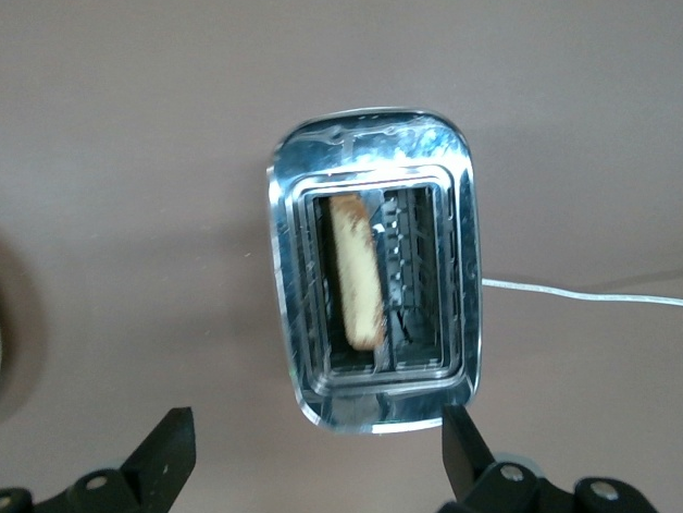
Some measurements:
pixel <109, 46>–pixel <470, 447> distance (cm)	52.1
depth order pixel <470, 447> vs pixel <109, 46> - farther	pixel <109, 46>
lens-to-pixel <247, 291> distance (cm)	49.9
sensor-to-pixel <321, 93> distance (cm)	45.7
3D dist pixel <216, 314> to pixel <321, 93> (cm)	28.1
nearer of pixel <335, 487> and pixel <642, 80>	pixel <642, 80>
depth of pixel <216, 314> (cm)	50.5
